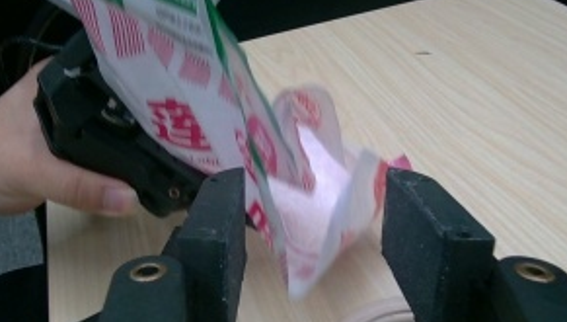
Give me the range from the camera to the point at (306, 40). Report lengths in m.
0.481 metres or so.
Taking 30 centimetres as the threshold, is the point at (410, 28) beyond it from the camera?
yes
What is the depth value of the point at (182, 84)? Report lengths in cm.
Around 14.4 centimetres.
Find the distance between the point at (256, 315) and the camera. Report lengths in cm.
About 24.8 centimetres from the camera.
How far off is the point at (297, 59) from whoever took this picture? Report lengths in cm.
45.0 centimetres, roughly.
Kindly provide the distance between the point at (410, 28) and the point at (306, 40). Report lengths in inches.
Straight line: 4.7 inches.
